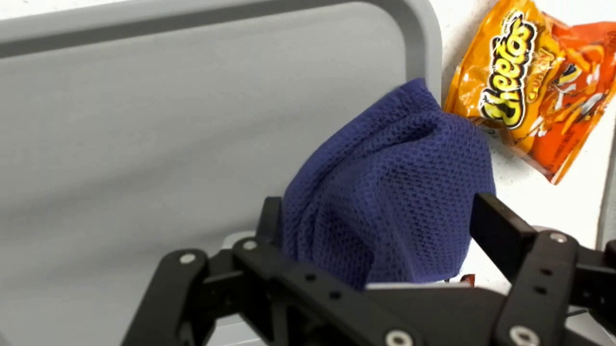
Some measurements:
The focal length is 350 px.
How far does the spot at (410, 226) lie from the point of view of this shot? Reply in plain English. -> Close to 23.4 centimetres.
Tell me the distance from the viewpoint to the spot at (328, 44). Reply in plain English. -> The spot at (328, 44) sits about 24.1 centimetres away.
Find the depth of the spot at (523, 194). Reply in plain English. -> Looks like 31.9 centimetres.
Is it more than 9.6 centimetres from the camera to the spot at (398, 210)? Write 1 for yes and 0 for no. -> 1
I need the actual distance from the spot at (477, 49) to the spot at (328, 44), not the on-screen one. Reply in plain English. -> They're about 9.8 centimetres apart.
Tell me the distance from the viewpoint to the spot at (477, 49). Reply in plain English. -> I'd say 23.2 centimetres.
